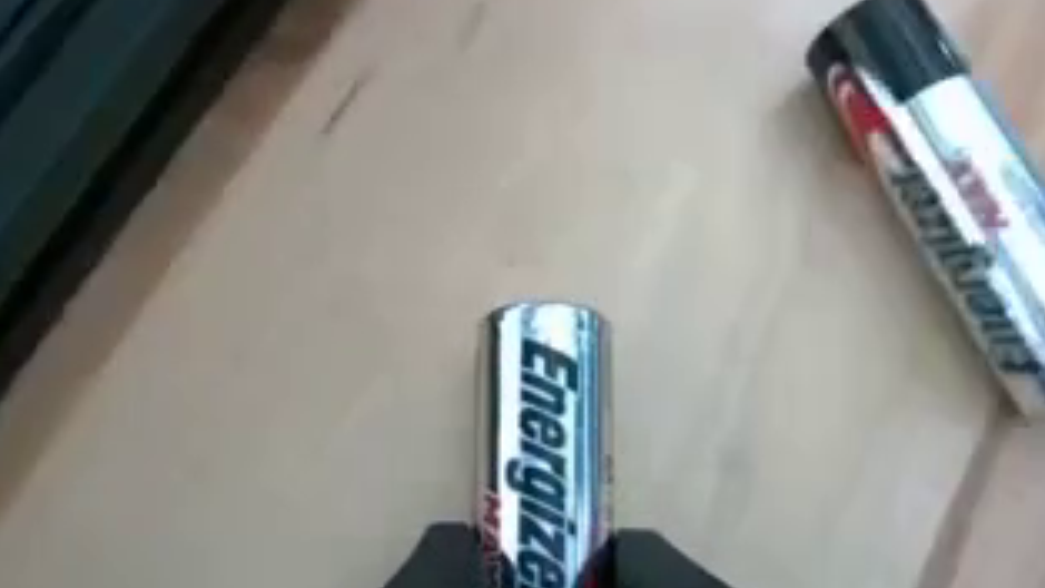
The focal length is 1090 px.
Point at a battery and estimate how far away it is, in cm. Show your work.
Pixel: (939, 141)
Edges: (917, 239), (1033, 166)
Span in the image = √((1033 − 917)² + (239 − 166)²) = 137 px
Real span ≈ 1.3 cm
Depth = focal length × real span ÷ span in the image = 1090 × 1.3 ÷ 137 = 10.3 cm
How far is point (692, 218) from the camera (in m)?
0.118
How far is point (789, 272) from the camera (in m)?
0.117
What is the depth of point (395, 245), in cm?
11.5
